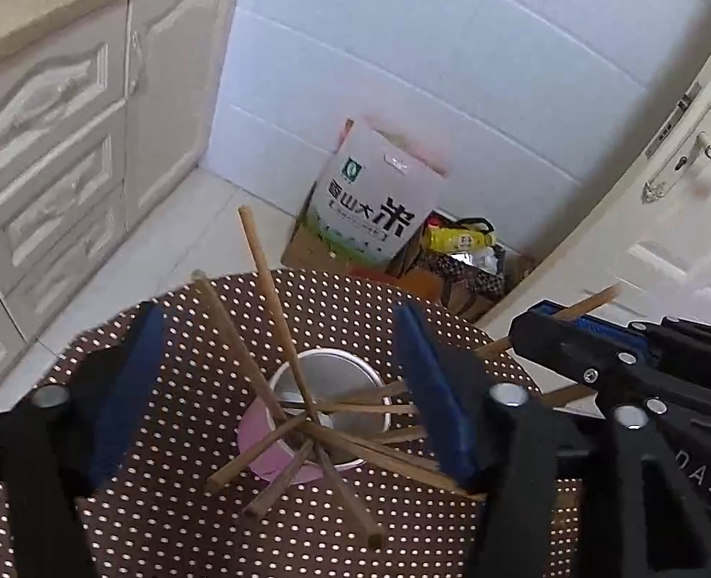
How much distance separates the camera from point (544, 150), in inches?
The camera is 38.2 in from point (544, 150).
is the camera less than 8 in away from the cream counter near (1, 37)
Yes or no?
no
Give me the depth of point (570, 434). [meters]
0.079 m.
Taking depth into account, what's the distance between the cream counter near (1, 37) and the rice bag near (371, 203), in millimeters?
It comes to 822 mm.
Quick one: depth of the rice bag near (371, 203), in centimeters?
Looks like 102.0 cm.
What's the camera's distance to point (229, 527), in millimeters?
Looks like 296 mm.
